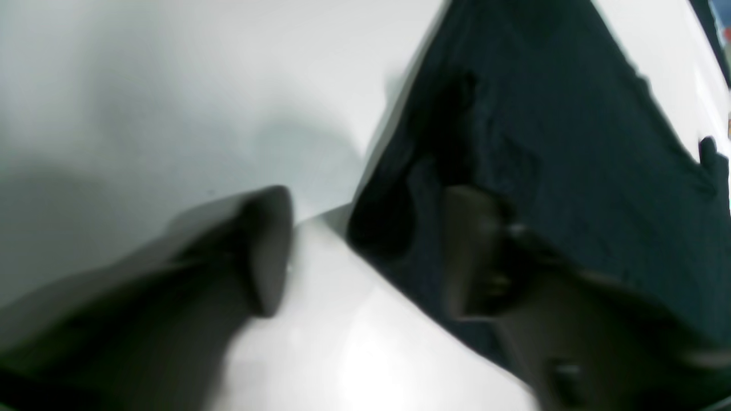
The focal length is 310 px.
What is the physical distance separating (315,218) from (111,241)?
2.54 inches

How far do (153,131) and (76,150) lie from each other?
0.068ft

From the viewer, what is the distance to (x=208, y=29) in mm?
112

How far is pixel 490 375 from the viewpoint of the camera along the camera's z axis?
0.16 m

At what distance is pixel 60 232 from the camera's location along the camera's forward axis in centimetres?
8.8

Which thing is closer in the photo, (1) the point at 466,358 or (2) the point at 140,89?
(2) the point at 140,89

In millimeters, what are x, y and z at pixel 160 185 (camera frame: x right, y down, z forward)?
(-68, -8, 100)

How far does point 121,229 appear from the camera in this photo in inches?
3.71

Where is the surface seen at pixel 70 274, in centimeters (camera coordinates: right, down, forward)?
(-8.7, 1.9, 8.8)

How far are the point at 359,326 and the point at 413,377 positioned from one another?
36mm

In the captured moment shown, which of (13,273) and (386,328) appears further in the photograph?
(386,328)

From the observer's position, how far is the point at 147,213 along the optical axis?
3.85 inches

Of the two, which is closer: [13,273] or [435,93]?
[13,273]

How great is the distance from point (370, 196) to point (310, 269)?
0.129ft

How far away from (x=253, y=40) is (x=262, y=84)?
0.058ft

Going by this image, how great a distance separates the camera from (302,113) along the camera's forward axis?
0.410 feet

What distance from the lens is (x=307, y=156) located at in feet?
0.41

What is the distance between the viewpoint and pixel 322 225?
4.91 inches

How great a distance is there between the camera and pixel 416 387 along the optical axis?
13.7cm

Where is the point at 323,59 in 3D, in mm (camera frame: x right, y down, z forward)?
(-21, -64, 132)

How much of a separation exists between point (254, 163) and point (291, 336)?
65mm
